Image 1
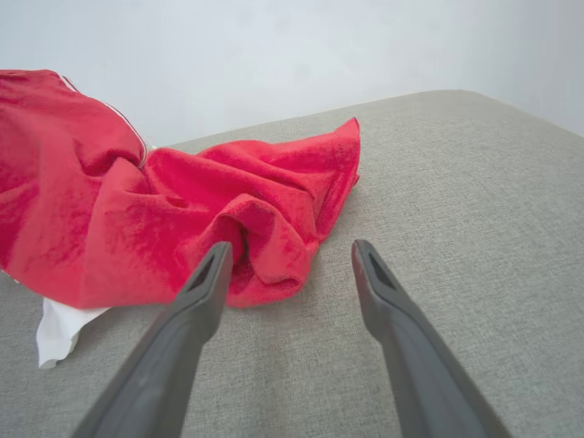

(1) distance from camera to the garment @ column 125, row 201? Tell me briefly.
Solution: Maybe 18.7 cm.
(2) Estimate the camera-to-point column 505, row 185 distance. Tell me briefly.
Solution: Its depth is about 23.7 cm.
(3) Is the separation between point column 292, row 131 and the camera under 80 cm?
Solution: Yes.
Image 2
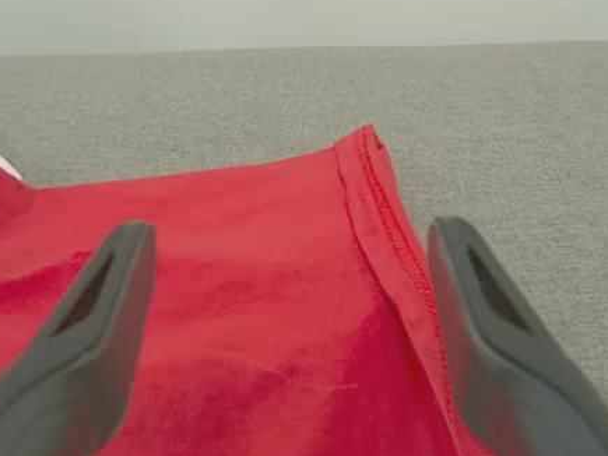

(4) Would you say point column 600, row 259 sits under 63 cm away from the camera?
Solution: Yes.
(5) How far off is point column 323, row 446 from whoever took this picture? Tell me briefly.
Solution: I'd estimate 18.8 cm.
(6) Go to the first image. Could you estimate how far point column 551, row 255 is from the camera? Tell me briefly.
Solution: Looks like 17.9 cm.
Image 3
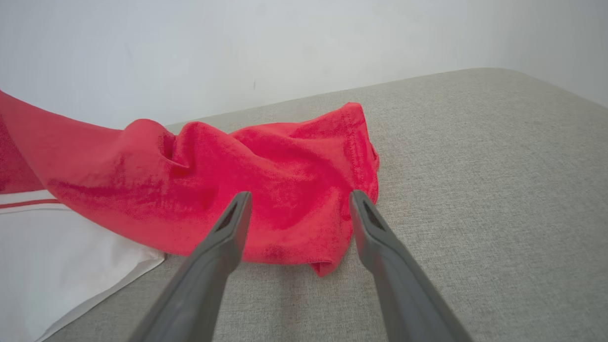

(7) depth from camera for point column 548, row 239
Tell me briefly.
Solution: It's about 14.9 cm away.
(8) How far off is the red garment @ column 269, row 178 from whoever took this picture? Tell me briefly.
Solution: I'd estimate 19.7 cm.
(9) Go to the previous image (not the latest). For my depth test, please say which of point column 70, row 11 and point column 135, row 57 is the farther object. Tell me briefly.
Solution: I think point column 70, row 11.
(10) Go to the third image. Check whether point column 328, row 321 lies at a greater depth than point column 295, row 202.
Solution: No.
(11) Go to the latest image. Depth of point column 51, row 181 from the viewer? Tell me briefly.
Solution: I'd estimate 18.2 cm.
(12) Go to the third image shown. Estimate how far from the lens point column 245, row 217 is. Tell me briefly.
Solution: Estimated at 10.0 cm.
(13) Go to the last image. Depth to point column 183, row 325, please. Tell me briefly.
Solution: It's about 5.6 cm away.
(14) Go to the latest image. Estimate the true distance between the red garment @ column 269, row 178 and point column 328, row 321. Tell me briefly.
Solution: I get 11.1 cm.
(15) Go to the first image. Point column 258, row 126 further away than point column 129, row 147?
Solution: Yes.
